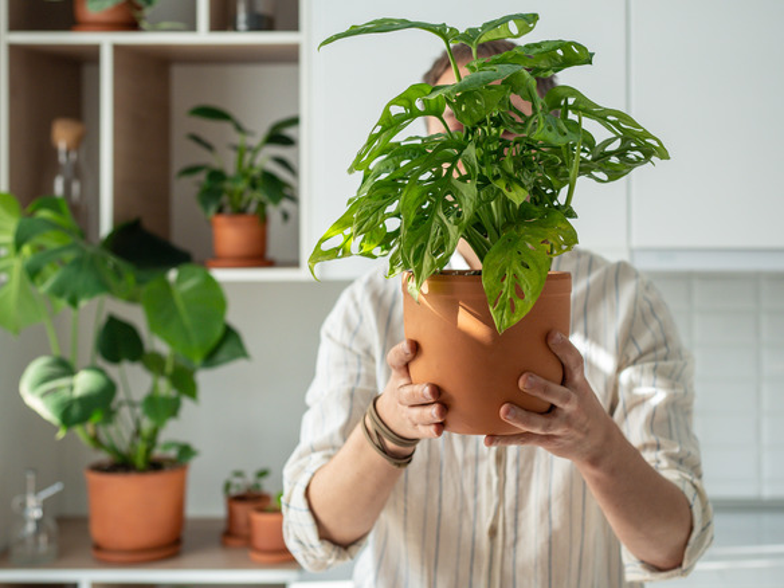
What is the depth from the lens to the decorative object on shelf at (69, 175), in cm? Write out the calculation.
Edge pixels: (79, 120), (81, 228)
True size parallel to the image plane: about 22.7 cm
Size in the image = sqrt((81 - 79)^2 + (228 - 120)^2) = 108 px
Focal length: about 920 px
Depth = focal length * true size / size in the image = 920 * 22.7 / 108 = 193.4 cm
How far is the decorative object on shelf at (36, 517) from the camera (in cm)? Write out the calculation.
Edge pixels: (33, 469), (24, 565)
True size parallel to the image plane: about 19.1 cm
Size in the image = sqrt((33 - 24)^2 + (565 - 469)^2) = 96 px
Depth = focal length * true size / size in the image = 920 * 19.1 / 96 = 183.0 cm
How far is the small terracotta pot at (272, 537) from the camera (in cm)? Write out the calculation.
Edge pixels: (270, 509), (270, 564)
True size parallel to the image plane: about 10.9 cm
Size in the image = 564 - 509 = 55 px
Depth = focal length * true size / size in the image = 920 * 10.9 / 55 = 182.3 cm
